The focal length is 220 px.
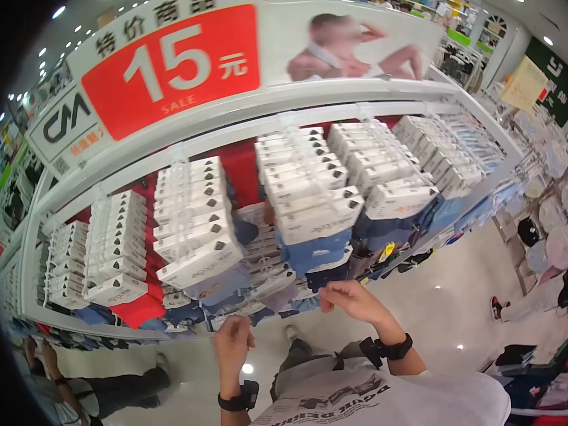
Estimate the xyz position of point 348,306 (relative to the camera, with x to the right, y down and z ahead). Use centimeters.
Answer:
(10.5, 16.0, 33.4)

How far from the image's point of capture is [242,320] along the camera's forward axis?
389 millimetres

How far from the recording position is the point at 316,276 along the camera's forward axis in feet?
1.89

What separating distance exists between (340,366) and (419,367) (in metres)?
0.21

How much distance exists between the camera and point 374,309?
32.6cm

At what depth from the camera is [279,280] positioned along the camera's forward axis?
1.633 ft

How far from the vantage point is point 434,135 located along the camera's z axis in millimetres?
381

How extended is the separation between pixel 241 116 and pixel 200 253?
0.24 meters

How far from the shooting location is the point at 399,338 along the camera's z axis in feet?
1.01

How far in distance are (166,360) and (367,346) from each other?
5.156 feet

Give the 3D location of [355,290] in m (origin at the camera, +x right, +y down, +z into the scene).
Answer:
(0.122, 0.137, 0.351)

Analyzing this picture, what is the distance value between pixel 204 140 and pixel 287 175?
150mm

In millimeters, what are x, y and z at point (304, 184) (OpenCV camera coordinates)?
(30, -43, 322)

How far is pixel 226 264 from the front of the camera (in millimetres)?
315

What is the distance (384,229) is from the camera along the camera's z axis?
1.171 ft

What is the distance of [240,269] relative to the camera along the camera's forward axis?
35.3 centimetres
